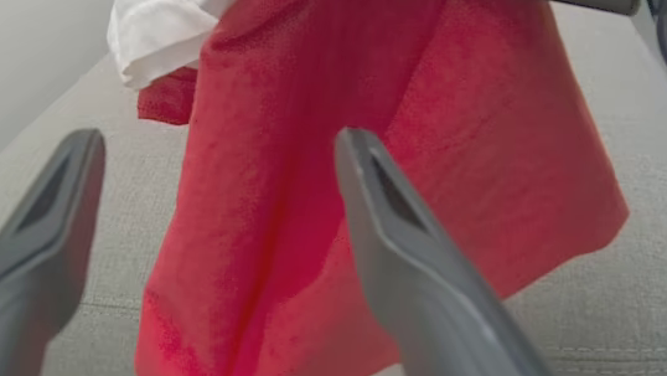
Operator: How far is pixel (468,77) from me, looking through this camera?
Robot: Judging by eye, pixel (468,77) is 18.3 centimeters from the camera.
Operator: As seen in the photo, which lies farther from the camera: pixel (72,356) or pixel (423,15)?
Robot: From the camera's viewpoint, the farther of pixel (72,356) and pixel (423,15) is pixel (72,356).
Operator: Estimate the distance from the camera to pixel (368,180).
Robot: Looking through the camera, pixel (368,180) is about 9.1 centimeters away.
